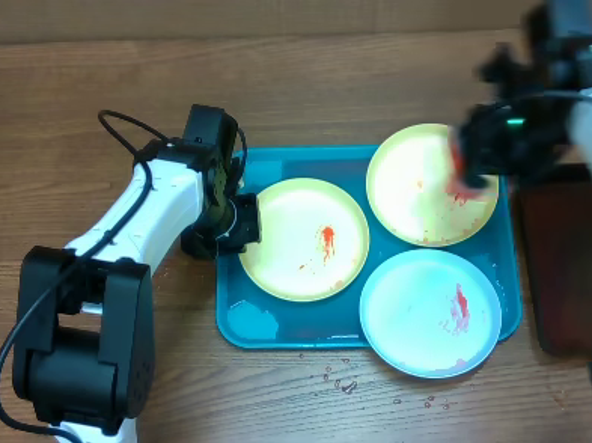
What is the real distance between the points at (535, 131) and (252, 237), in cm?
35.0
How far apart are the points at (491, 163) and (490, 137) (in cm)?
2.8
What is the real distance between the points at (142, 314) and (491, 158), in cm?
40.4
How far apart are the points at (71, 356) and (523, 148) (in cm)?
47.9
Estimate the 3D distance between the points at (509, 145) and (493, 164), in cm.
2.6
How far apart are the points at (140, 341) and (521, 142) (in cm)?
42.9
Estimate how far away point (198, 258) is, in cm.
87.2
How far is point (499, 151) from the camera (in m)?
0.721
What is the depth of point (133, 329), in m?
0.503
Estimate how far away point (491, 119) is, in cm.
72.6
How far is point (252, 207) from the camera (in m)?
0.857
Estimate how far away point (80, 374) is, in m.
0.514
